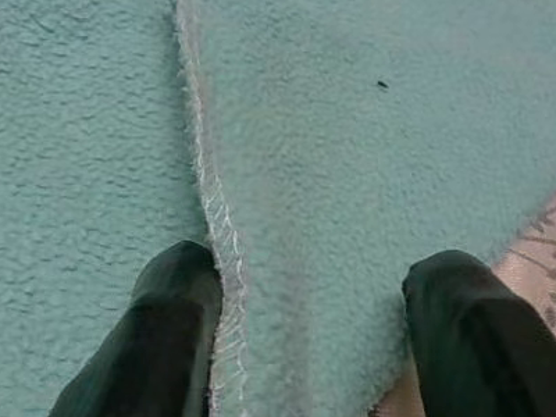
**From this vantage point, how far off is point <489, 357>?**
In this image, the depth of point <489, 357> is roughly 66 mm.

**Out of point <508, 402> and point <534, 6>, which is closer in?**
Between point <508, 402> and point <534, 6>, the one more in the foreground is point <508, 402>.

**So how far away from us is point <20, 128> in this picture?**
As far as I can tell, point <20, 128> is 103 mm from the camera.

